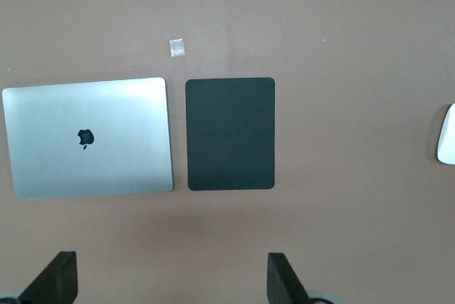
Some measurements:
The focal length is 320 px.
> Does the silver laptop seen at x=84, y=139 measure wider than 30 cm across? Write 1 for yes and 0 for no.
0
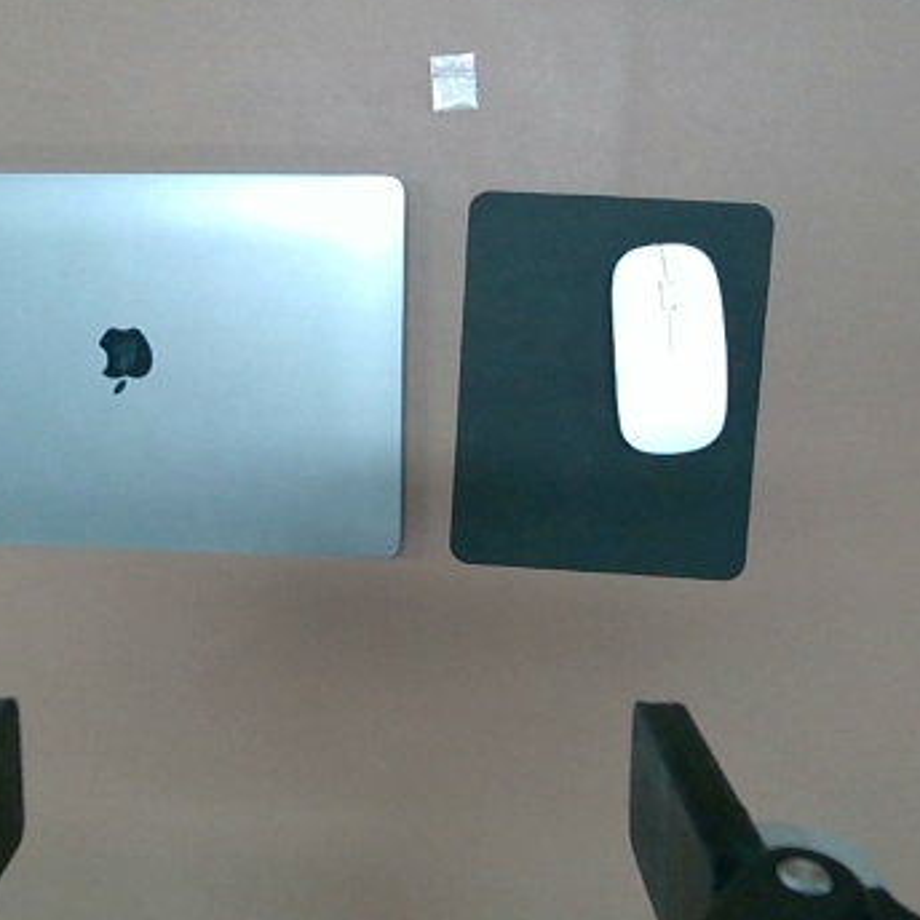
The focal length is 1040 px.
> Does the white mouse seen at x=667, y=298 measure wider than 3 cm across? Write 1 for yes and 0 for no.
1
